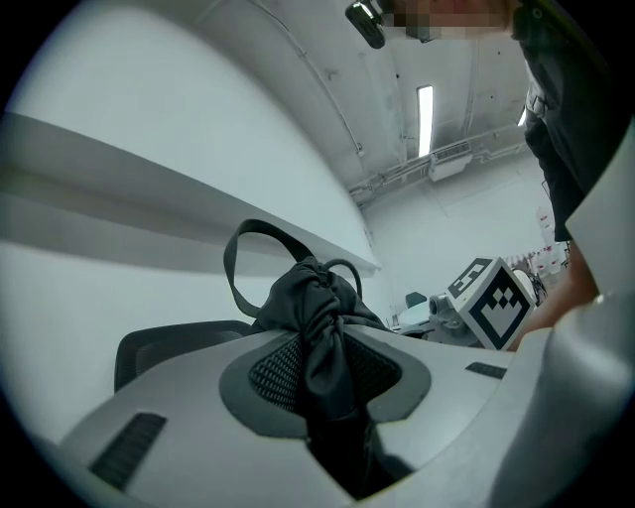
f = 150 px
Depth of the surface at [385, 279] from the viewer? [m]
3.009
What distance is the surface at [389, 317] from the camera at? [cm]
238.0
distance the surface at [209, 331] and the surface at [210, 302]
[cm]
8.3
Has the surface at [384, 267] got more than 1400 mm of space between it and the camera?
yes
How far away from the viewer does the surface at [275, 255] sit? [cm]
61.0
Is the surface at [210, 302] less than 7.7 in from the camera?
no
